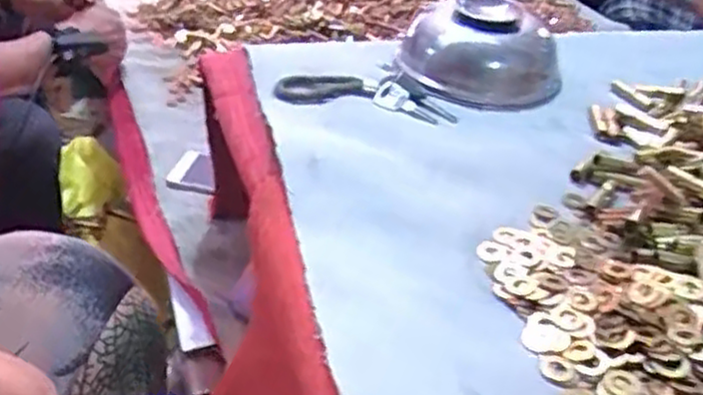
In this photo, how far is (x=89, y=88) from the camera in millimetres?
1748

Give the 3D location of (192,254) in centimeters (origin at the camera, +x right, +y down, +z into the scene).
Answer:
(-15.3, 5.5, 72.1)

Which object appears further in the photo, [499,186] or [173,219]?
[173,219]

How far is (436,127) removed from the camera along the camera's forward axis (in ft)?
1.857

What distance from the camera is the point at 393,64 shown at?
62.7cm

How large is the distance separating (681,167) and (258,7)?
0.870 meters

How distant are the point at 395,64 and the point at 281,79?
0.103m

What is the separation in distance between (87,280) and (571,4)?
1.248m

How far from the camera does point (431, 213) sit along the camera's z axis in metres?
0.464

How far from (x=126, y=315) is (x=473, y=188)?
23.3 cm

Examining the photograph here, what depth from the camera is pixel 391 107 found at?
0.576m

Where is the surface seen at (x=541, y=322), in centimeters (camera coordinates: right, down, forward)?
(10.0, 6.6, 39.4)

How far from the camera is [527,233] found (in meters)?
0.453

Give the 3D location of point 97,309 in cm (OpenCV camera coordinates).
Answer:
(-14.4, 6.4, 42.7)

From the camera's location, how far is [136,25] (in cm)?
123.3

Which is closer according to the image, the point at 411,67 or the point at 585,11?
the point at 411,67

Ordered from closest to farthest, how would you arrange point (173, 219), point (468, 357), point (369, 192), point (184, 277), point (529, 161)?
point (468, 357) < point (369, 192) < point (529, 161) < point (184, 277) < point (173, 219)

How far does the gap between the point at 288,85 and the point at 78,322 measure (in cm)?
24.6

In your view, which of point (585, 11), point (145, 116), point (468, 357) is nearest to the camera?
point (468, 357)

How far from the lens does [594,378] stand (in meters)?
0.362

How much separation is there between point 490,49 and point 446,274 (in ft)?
0.808

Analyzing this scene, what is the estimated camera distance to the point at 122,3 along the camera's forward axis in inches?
51.53
